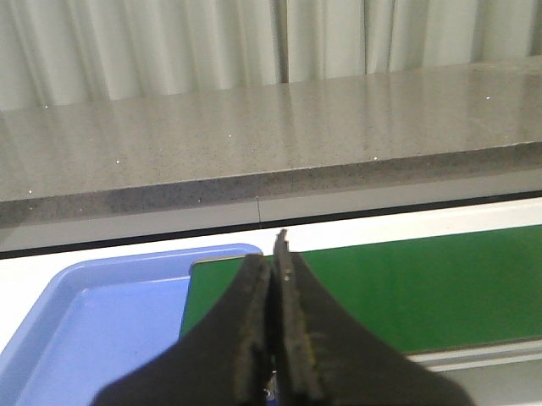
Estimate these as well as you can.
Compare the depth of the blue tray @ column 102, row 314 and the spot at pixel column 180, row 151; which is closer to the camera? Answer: The blue tray @ column 102, row 314
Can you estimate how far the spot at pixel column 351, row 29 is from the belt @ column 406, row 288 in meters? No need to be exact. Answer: Around 0.92 m
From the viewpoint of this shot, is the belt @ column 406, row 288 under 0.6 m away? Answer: Yep
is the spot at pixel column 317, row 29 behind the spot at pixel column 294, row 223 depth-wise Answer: Yep
